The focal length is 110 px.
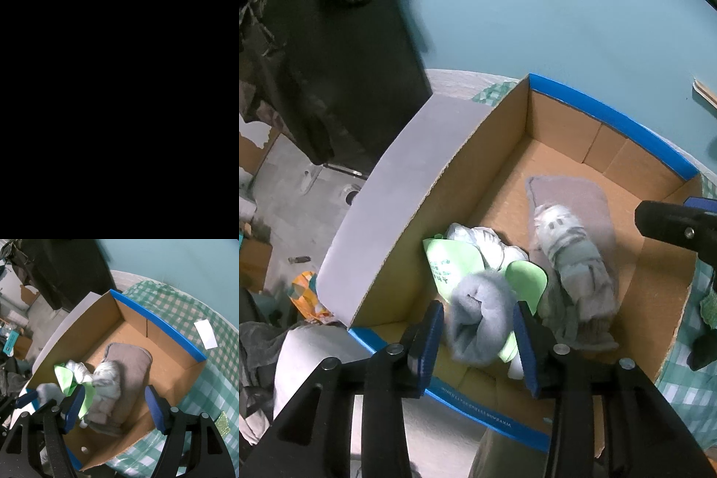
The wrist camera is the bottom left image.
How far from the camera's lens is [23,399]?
125 millimetres

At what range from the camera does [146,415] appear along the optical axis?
21.8 centimetres

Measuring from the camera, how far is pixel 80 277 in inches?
24.96

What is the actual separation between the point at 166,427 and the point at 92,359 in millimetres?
259

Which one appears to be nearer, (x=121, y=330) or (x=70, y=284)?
(x=121, y=330)

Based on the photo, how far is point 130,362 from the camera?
0.790 ft

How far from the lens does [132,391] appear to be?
8.51 inches

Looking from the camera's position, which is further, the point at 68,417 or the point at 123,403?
the point at 123,403

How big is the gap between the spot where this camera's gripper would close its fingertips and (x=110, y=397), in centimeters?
7.0

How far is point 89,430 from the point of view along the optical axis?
24.6 cm

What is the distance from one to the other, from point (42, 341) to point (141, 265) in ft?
4.97

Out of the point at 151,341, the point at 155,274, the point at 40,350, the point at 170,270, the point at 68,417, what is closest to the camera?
the point at 68,417

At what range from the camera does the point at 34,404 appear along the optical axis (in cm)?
18.5

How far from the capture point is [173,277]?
0.53 m

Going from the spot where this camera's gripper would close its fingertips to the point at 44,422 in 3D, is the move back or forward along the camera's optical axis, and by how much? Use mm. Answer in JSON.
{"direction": "back", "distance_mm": 73}

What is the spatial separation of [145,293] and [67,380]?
0.75 meters

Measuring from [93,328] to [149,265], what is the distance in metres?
0.68

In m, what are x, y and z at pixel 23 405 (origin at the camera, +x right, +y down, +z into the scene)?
(-0.154, 0.077, 0.122)

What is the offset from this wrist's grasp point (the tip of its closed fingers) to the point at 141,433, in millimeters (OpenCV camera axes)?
(39, 78, 15)

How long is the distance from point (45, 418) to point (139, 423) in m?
0.20

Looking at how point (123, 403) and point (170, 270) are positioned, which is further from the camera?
point (170, 270)

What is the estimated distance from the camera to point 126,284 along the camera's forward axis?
88.5 centimetres

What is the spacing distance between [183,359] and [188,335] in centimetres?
49.2

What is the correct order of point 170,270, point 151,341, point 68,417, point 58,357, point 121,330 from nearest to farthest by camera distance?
point 68,417 < point 58,357 < point 151,341 < point 121,330 < point 170,270

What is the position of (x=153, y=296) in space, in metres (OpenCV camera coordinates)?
(0.242, -0.433, 0.683)

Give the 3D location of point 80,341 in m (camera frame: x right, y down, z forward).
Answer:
(-0.091, -0.039, 0.255)

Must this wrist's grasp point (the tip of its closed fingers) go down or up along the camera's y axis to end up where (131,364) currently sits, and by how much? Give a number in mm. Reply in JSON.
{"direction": "up", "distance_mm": 24}
